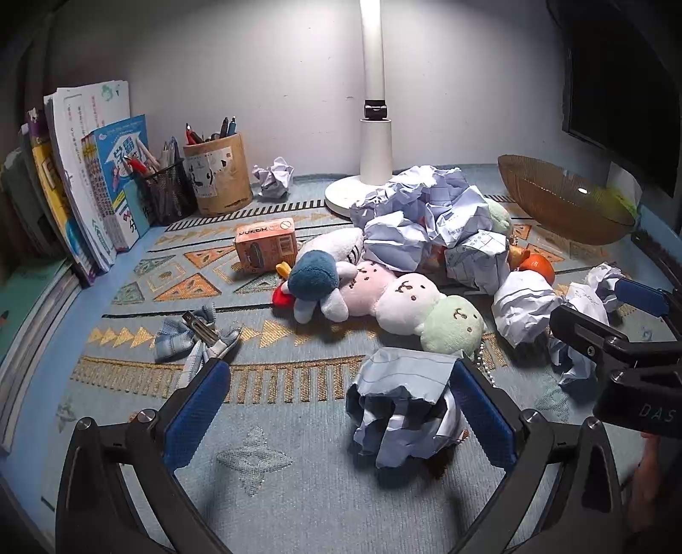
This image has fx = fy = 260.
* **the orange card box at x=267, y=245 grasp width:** 57 mm.
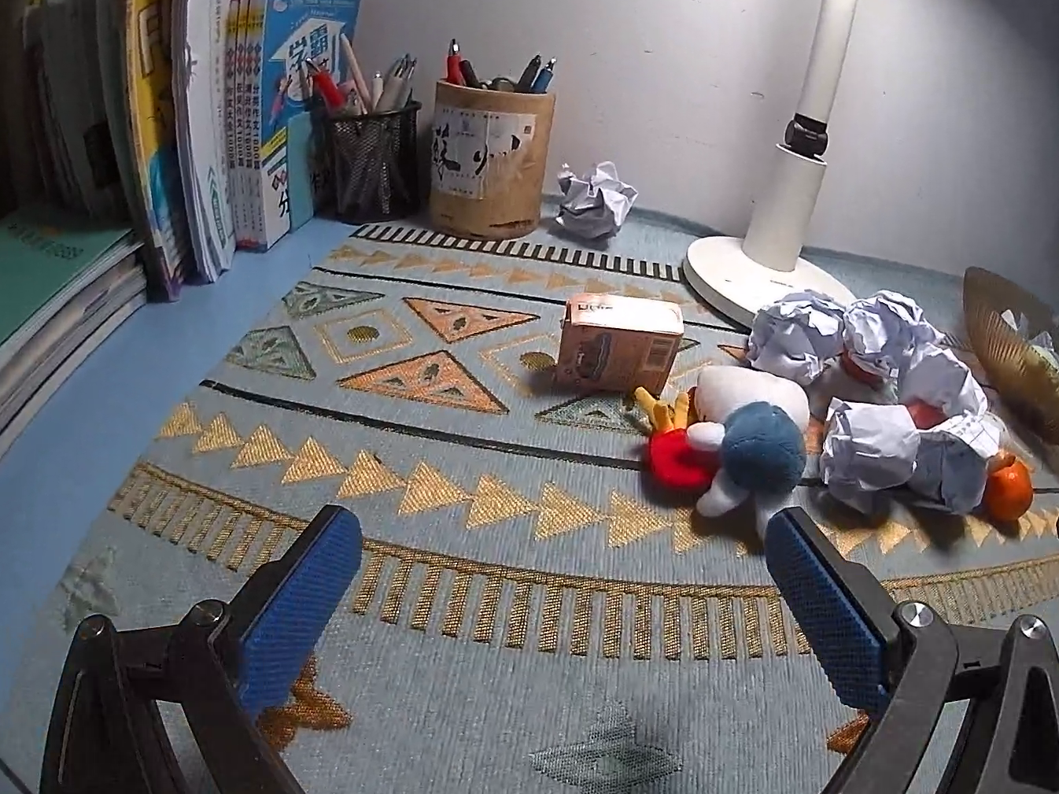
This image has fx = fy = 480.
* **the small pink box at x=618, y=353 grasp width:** 57 mm.
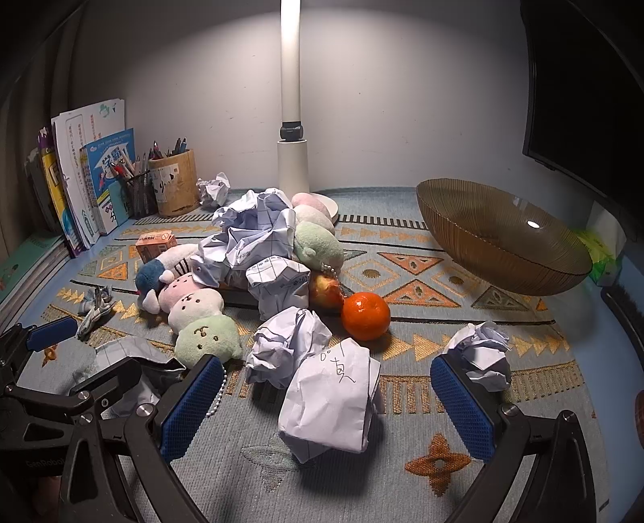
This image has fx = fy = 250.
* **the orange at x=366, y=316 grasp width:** 38 mm.
